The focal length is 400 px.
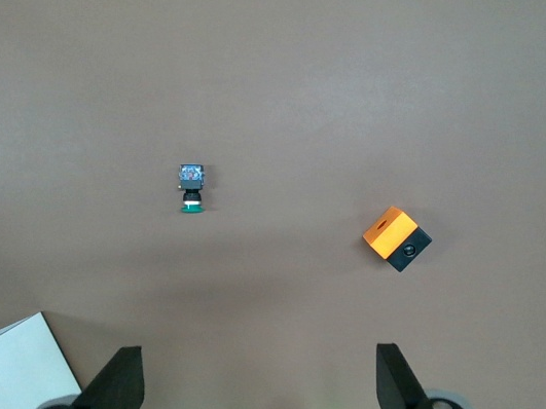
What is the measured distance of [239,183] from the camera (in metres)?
0.677

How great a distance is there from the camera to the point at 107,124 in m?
0.677

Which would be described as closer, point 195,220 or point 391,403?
point 391,403

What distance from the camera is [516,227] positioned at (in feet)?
2.156

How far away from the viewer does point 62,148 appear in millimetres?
686

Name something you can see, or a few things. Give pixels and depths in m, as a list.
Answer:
- button (192, 187): 0.654 m

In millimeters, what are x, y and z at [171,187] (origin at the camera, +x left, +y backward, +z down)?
(173, -684, -29)

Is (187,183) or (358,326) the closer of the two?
(187,183)

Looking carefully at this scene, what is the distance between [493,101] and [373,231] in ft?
0.950

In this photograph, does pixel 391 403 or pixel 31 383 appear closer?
pixel 391 403

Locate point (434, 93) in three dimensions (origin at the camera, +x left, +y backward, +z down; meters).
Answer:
(-0.263, -0.639, -0.182)

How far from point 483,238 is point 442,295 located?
0.392 feet

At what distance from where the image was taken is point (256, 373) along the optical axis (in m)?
0.715

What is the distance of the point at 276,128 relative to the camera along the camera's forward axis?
66.2 centimetres

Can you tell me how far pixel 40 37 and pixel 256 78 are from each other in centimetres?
36.4

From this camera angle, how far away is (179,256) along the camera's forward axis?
0.697 meters

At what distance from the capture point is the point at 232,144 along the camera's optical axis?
66.9 cm

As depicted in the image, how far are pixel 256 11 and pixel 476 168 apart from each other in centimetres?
44.3
